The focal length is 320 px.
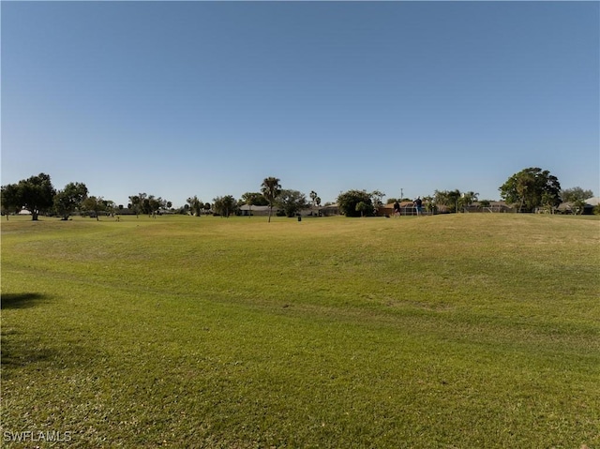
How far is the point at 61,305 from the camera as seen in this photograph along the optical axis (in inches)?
482

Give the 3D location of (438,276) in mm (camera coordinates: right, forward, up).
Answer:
(6811, 15969, -2540)

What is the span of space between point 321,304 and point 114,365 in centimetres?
813

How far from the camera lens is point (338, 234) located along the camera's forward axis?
29.1 metres

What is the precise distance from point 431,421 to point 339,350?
10.4ft

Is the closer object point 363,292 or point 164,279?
point 363,292

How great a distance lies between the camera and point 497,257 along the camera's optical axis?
58.1 ft

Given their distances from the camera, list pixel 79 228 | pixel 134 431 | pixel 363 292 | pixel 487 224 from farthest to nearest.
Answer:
1. pixel 79 228
2. pixel 487 224
3. pixel 363 292
4. pixel 134 431

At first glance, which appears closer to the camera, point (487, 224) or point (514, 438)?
point (514, 438)

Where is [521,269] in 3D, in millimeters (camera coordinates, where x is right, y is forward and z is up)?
(10857, 15875, -2204)

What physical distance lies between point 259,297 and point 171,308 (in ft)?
12.6

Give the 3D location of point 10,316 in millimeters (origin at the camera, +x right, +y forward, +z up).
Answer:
(-9486, 10633, -3013)

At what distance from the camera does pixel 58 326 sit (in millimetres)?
9562

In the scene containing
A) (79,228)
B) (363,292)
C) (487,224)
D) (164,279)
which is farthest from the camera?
(79,228)

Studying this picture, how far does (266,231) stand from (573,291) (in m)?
28.1

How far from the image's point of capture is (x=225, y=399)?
5.87 meters

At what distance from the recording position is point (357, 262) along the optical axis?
19.1 metres

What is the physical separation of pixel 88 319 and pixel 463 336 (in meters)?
11.8

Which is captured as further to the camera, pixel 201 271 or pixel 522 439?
pixel 201 271

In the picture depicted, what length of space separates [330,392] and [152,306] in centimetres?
879

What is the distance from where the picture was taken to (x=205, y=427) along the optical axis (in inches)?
201

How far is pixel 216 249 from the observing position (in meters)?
23.7

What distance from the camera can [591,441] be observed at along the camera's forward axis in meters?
4.98
